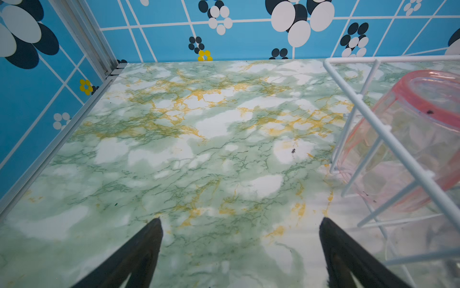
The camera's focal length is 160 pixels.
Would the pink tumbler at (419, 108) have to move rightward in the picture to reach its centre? No.
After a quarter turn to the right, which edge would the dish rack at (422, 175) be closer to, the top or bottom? Bottom.
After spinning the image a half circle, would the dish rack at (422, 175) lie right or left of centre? Left.
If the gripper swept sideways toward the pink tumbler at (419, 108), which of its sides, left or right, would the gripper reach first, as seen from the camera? Left.
